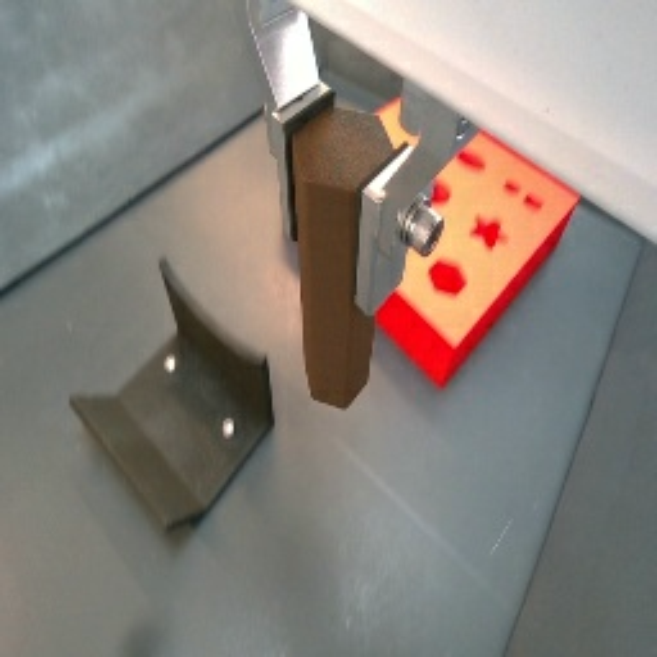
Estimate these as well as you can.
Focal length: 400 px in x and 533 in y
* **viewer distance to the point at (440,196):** 42.2 centimetres
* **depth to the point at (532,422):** 35.2 centimetres
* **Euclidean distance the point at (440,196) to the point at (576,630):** 30.4 centimetres
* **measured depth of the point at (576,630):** 24.4 centimetres
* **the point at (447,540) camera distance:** 30.1 centimetres
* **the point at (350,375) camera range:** 17.8 centimetres
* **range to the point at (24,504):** 30.7 centimetres
